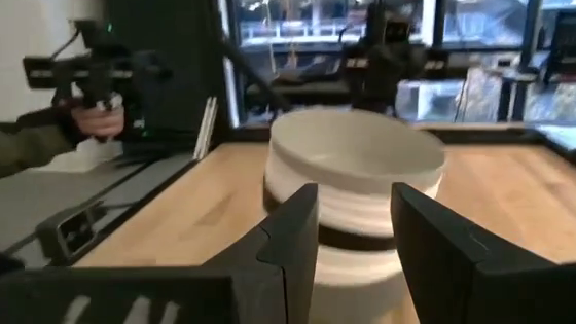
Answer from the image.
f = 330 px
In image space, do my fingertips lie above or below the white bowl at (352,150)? below
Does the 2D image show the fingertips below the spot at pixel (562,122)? yes
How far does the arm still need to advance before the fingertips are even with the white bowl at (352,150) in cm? 24.6cm
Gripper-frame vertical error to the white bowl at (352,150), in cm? down by 8.7cm
